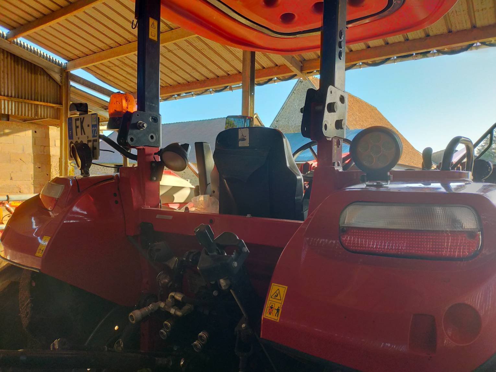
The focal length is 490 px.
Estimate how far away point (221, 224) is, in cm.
154.2
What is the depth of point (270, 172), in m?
1.664
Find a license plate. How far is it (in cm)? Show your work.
Location: (85, 132)
Endpoints: (78, 116), (94, 160)
Apparent size = sqrt((94 - 78)^2 + (160 - 116)^2) = 47 px
Physical size: about 18.0 cm
Distance = focal length * physical size / apparent size = 490 * 18.0 / 47 = 187.7 cm
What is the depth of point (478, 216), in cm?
106.3
